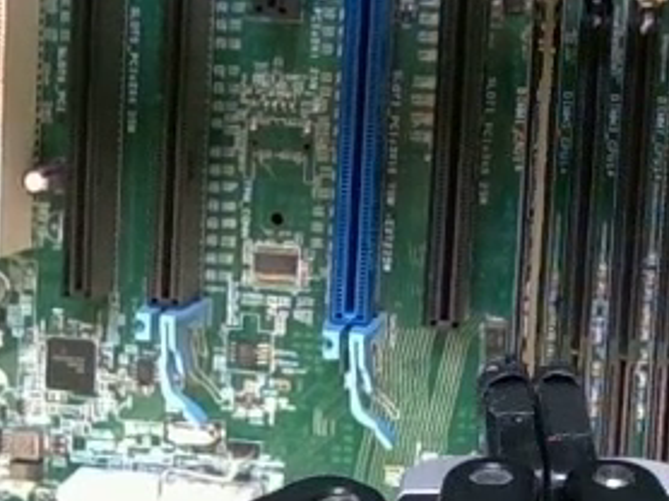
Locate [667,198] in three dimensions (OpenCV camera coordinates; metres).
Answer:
(0.071, -0.011, 0.196)

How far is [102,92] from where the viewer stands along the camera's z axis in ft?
0.71

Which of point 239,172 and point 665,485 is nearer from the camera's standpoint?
point 665,485

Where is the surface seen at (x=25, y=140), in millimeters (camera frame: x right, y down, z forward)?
(-69, -25, 221)

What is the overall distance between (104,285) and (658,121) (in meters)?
0.13

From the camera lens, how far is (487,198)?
0.676ft

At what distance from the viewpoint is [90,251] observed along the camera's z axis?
21.7 centimetres

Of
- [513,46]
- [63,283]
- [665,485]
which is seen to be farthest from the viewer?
[63,283]

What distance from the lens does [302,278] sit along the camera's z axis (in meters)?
0.22

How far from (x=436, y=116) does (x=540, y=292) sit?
4.4 centimetres

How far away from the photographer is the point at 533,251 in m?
0.20

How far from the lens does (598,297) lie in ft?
0.66

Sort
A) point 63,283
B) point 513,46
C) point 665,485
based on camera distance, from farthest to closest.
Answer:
point 63,283 > point 513,46 > point 665,485

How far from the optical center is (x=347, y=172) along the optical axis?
0.20 m

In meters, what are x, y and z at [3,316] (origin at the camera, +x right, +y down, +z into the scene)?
(-0.076, 0.015, 0.235)

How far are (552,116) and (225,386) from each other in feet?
0.32

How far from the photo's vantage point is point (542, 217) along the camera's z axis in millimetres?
202

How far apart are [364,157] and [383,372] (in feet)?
0.16

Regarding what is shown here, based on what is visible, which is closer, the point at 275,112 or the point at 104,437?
the point at 275,112

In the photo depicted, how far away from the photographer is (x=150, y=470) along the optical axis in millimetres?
233

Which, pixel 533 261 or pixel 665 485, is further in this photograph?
pixel 533 261

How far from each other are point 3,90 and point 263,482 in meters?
0.10

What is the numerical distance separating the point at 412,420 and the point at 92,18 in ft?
0.37
